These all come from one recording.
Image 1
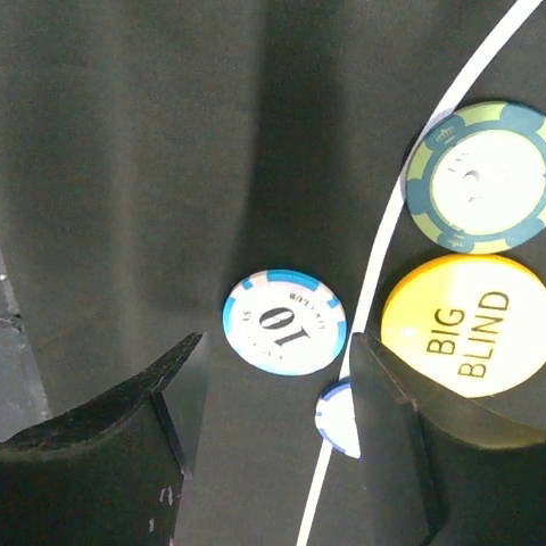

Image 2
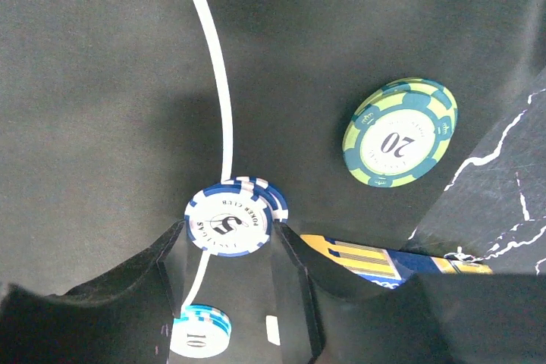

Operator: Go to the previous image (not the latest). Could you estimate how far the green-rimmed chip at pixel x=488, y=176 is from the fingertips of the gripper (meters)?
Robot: The fingertips are 0.074 m from the green-rimmed chip at pixel x=488, y=176.
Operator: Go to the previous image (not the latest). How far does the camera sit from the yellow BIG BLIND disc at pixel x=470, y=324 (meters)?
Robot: 0.147 m from the camera.
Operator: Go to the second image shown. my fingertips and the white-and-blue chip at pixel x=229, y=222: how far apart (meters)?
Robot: Close to 0.003 m.
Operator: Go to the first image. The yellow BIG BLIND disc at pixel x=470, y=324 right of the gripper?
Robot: yes
